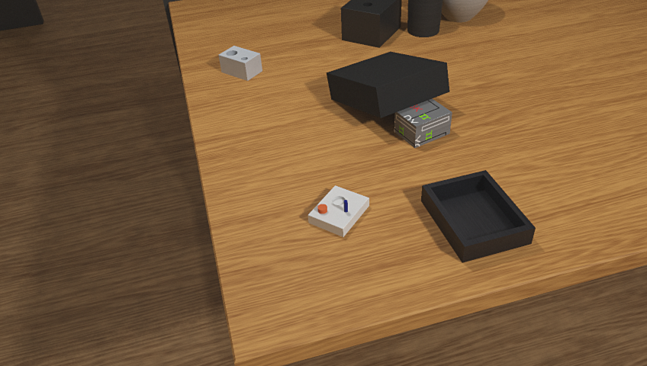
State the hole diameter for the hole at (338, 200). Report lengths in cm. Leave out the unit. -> 1.7
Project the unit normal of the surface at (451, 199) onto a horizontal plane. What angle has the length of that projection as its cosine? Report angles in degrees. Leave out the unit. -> 90
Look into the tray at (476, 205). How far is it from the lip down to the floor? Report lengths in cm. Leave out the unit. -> 1.8
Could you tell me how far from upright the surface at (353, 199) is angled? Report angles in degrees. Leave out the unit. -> 90
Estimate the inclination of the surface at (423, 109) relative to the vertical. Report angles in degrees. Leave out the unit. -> 90
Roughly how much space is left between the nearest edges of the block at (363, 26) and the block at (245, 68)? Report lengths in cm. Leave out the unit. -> 18.0
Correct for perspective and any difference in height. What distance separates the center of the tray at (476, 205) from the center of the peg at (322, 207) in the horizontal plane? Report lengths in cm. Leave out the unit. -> 18.3
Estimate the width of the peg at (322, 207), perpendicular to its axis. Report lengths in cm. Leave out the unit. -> 1.2
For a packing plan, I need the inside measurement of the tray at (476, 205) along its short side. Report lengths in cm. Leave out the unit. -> 7.3
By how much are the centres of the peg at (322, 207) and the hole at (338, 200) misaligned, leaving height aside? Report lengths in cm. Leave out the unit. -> 2.7
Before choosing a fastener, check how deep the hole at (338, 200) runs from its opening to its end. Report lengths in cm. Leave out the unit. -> 0.4
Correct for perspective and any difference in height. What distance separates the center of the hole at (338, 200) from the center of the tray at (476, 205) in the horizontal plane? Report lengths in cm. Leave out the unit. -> 16.6
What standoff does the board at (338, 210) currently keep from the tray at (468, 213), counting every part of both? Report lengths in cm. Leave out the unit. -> 6.6
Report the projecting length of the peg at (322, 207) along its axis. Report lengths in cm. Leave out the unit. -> 0.6
